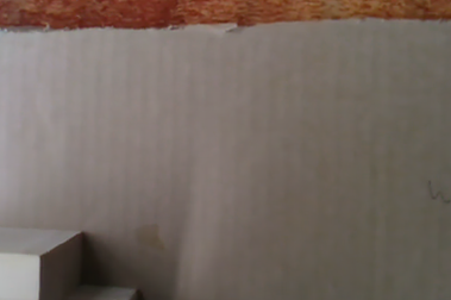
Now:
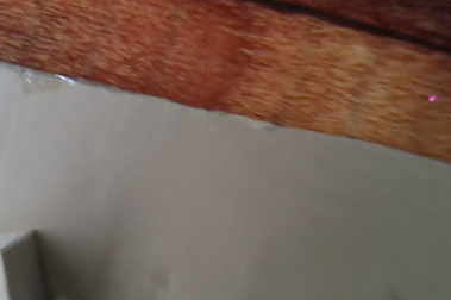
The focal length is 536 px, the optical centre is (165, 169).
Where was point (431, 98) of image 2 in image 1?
out of view
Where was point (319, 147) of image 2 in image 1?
[298, 38]
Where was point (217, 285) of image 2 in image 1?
[211, 230]
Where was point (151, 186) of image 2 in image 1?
[111, 130]
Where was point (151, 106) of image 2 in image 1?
[93, 39]
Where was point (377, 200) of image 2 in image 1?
[385, 86]
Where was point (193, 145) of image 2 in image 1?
[149, 73]
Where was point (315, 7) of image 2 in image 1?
out of view
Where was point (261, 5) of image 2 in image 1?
out of view
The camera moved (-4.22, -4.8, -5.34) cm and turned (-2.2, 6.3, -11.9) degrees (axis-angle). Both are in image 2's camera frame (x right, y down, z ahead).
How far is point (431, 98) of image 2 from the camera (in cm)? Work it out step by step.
Same point in image 1: out of view, so can't triangulate
Estimated depth ≈ 31.5 cm
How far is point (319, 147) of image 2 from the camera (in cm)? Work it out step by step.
Same point in image 1: (298, 38)
Lens distortion: small
Corrected for the turn = (298, 38) rotated by (2.2, -6.3, 11.9) degrees = (264, 43)
Shift in y = 43 − 147 = -104 px
Pixels from centre = 43 − 169 = -126 px
Depth = (focal length × move down − pixels from centre × move ahead) ÷ shift = (536 × (-4.8) − (-126) × (-5.34)) ÷ (-104) = (-2572.8 − 672.84) ÷ (-104) = -3245.64 ÷ (-104) = 31.2 cm
